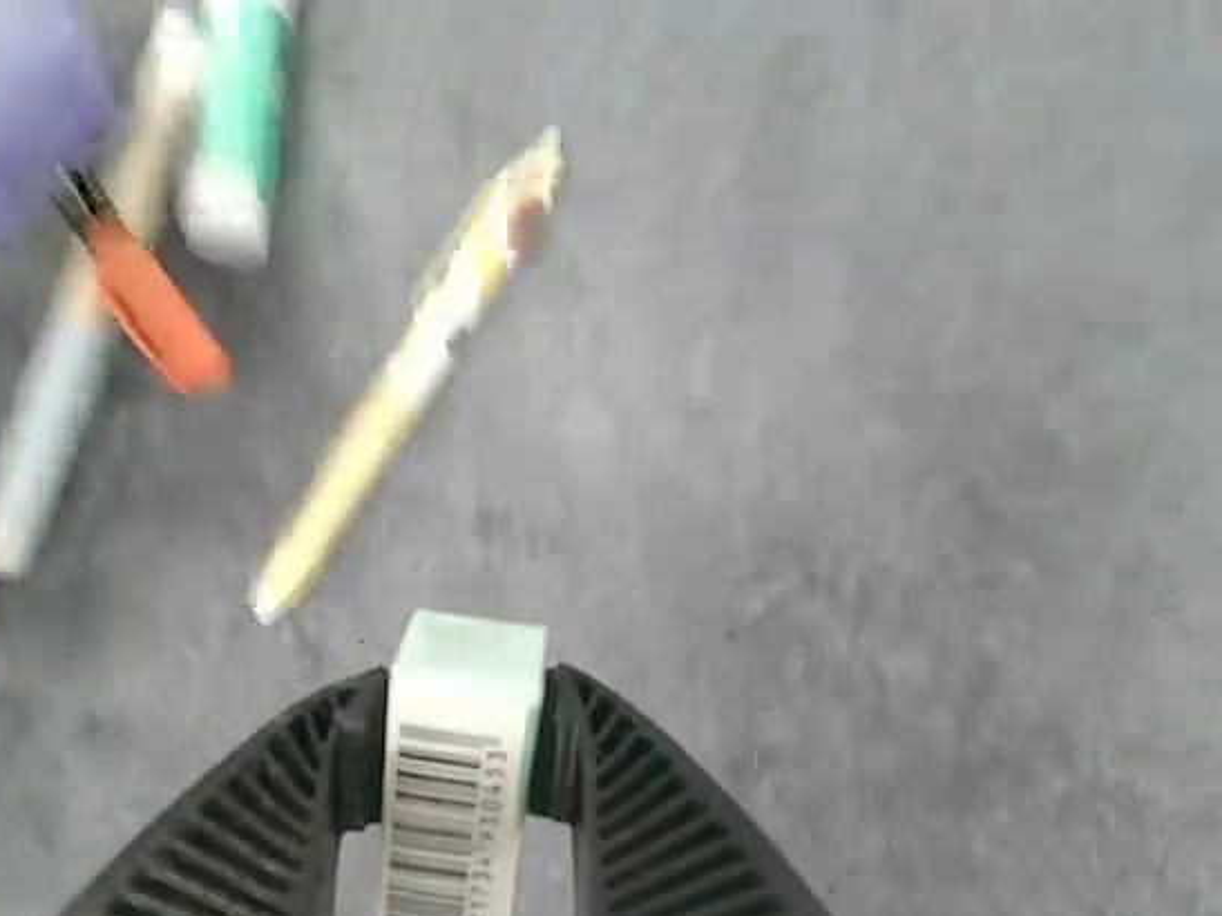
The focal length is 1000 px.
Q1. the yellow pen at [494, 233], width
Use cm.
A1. 1.7 centimetres

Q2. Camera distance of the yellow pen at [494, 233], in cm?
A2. 27.6 centimetres

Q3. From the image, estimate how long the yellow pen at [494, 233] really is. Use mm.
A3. 156 millimetres

